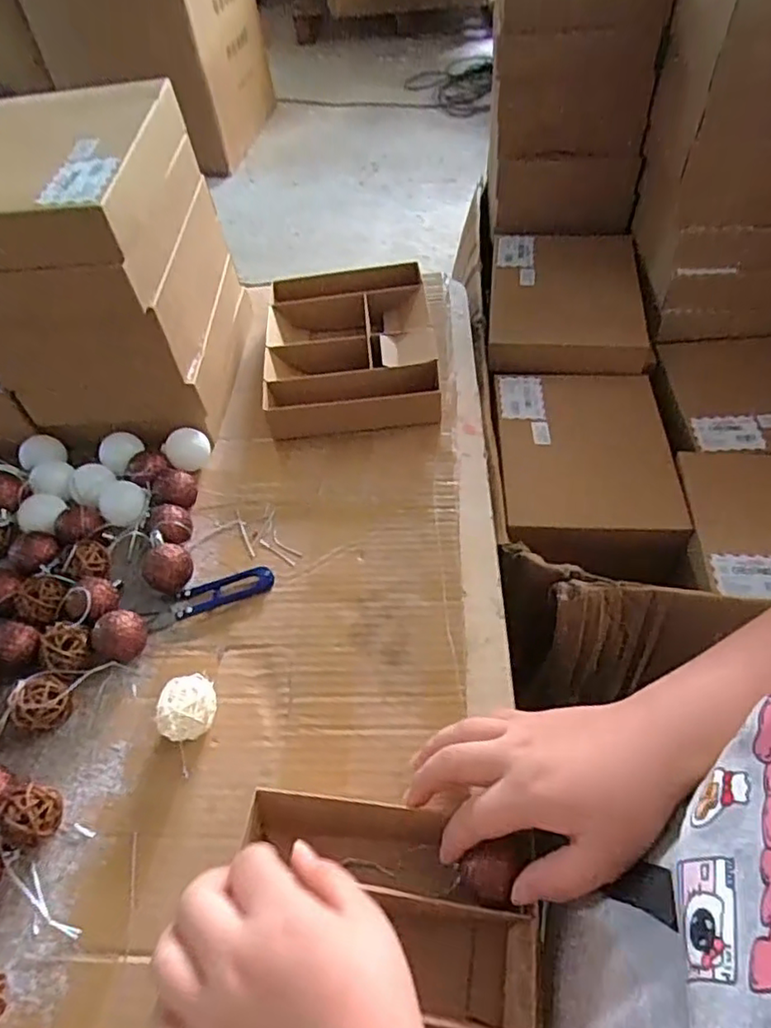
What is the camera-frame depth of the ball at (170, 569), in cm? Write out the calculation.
Edges: (168, 543), (168, 596)
Real size across the line of sight ≈ 4.2 cm
Apparent size = 596 - 543 = 53 px
Focal length ≈ 630 px
Depth = focal length · real size / apparent size = 630 · 4.2 / 53 = 49.9 cm
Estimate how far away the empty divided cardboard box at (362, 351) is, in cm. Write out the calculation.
Edges: (264, 353), (438, 354)
Real size across the line of sight ≈ 17.8 cm
Apparent size = √((438 - 264)² + (354 - 353)²) = 174 px
Depth = focal length · real size / apparent size = 630 · 17.8 / 174 = 64.4 cm
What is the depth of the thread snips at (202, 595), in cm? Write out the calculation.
Edges: (146, 618), (274, 575)
Real size across the line of sight ≈ 10.6 cm
Apparent size = √((274 - 146)² + (618 - 575)²) = 135 px
Depth = focal length · real size / apparent size = 630 · 10.6 / 135 = 49.5 cm
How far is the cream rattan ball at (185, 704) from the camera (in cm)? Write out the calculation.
Edges: (185, 675), (185, 742)
Real size across the line of sight ≈ 4.5 cm
Apparent size = 742 - 675 = 67 px
Depth = focal length · real size / apparent size = 630 · 4.5 / 67 = 42.3 cm
